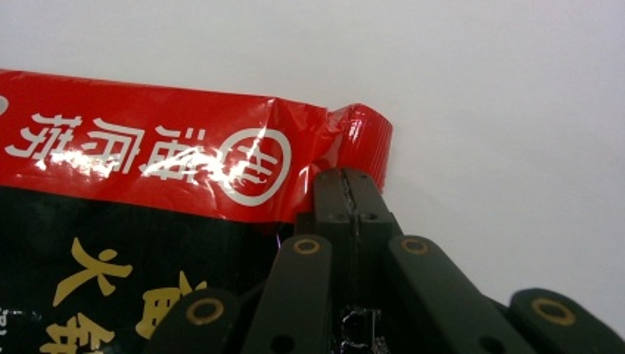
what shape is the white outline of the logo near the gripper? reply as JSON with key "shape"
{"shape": "oval"}
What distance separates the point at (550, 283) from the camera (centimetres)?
around 12.7 centimeters
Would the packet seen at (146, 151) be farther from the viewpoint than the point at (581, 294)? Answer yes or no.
no
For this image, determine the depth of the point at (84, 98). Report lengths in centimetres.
around 9.9 centimeters
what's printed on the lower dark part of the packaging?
It has gold Chinese characters, which appear upside down in this view.
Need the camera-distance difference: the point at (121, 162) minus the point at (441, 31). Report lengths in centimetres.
around -7.3 centimeters
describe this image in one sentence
A dark gripper is at the end of a shiny packet with Chinese writing, lying on a plain pale surface.
